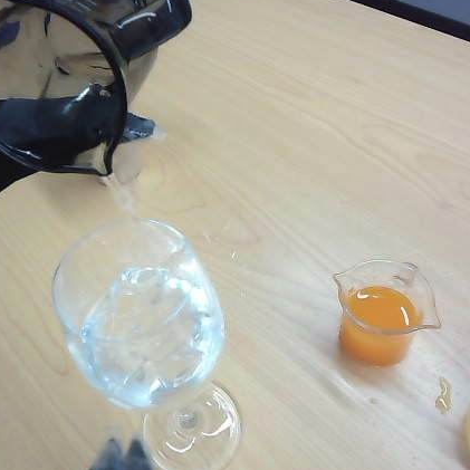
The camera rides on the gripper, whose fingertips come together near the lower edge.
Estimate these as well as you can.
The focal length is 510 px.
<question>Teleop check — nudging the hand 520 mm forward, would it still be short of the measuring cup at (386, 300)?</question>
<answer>No.</answer>
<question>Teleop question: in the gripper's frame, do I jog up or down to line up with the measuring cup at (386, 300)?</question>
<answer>down</answer>
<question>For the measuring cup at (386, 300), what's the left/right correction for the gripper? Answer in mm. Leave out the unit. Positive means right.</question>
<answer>+157</answer>
